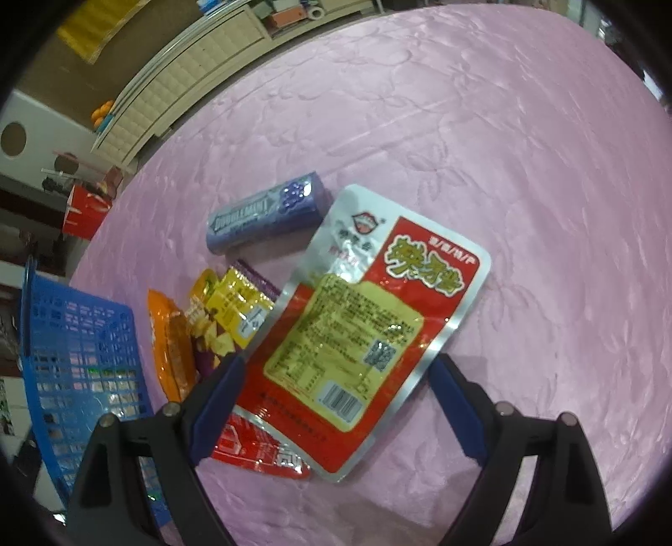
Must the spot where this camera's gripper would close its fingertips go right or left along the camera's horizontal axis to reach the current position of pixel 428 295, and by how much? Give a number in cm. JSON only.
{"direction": "right", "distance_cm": 4.2}

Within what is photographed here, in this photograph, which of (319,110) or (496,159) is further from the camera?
(319,110)

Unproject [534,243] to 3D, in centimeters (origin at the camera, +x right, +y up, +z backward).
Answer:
(10.1, 2.2, -10.2)

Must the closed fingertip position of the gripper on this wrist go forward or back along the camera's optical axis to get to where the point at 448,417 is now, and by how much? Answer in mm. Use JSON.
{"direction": "back", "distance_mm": 44}

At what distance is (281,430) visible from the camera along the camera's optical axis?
123 mm

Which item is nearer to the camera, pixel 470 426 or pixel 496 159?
pixel 470 426

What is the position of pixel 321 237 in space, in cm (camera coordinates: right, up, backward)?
(-0.9, 2.6, -13.6)

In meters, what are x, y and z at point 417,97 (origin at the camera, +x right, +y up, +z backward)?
(0.055, 0.130, -0.136)

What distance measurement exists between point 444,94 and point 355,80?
0.072m

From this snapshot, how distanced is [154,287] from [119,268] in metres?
0.100

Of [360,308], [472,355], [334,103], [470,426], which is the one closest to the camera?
[470,426]

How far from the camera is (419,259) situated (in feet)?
0.394

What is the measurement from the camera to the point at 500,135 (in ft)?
0.376

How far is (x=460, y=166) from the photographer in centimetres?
12.1

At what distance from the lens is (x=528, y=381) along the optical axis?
0.091m

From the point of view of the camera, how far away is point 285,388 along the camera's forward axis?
12.9 cm

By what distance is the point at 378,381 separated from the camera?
0.383ft

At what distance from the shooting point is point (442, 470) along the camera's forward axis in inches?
3.91

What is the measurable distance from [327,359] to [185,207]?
17.7 cm

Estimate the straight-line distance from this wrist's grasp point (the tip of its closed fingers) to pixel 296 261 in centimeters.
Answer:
5.7

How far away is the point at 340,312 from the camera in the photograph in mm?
128

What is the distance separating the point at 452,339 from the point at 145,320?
25.1cm

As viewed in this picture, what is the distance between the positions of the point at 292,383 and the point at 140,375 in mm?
180

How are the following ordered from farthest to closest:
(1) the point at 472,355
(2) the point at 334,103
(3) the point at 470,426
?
1. (2) the point at 334,103
2. (1) the point at 472,355
3. (3) the point at 470,426

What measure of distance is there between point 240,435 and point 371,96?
0.245m

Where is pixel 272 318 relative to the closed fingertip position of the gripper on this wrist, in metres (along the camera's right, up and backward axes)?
(-0.037, 0.019, -0.008)
